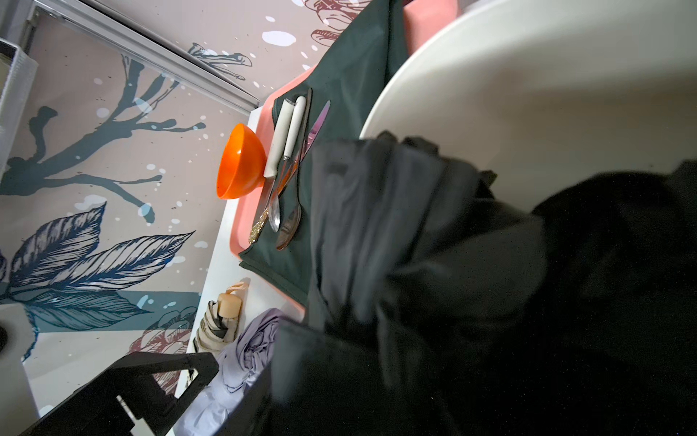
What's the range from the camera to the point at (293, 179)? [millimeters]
322mm
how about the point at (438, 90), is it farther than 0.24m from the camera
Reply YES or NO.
NO
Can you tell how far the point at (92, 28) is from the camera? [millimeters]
425mm
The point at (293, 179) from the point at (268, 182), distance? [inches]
2.8in
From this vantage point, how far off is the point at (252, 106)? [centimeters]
60.5cm
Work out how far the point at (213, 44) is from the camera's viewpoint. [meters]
0.448m
